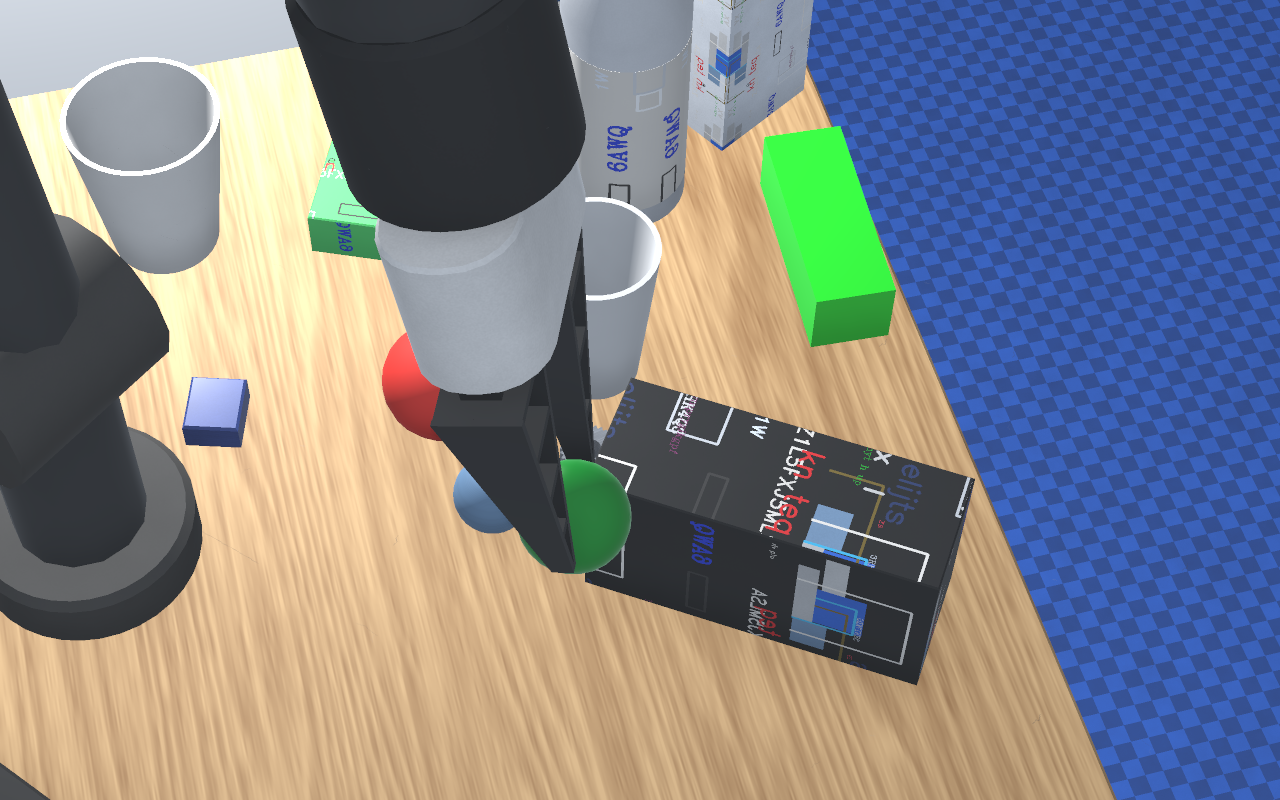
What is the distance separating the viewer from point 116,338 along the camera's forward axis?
104.0 cm

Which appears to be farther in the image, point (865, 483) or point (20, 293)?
point (865, 483)

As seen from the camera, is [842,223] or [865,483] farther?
[842,223]

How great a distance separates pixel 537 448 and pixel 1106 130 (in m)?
2.008

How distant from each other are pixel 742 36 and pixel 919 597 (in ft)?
1.166

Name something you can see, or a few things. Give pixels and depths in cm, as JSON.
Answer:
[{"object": "cup", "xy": [149, 135], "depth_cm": 129.4}, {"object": "block", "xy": [826, 236], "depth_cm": 127.0}]

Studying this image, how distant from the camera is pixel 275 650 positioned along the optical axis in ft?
3.818

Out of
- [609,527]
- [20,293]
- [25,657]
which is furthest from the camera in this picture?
[25,657]

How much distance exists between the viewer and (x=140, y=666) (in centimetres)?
115.7

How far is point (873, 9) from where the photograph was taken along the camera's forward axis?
2.737 metres

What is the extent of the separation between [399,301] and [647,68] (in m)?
0.560

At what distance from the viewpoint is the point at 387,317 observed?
1283 millimetres

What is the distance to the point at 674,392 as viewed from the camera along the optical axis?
3.756 ft

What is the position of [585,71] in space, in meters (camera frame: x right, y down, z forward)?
(-0.028, -0.170, 1.229)

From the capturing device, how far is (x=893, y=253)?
2.529 metres

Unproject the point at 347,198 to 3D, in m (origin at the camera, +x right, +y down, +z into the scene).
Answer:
(-0.159, -0.110, 1.292)

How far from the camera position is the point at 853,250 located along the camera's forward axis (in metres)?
1.265

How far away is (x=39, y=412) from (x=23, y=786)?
0.197m
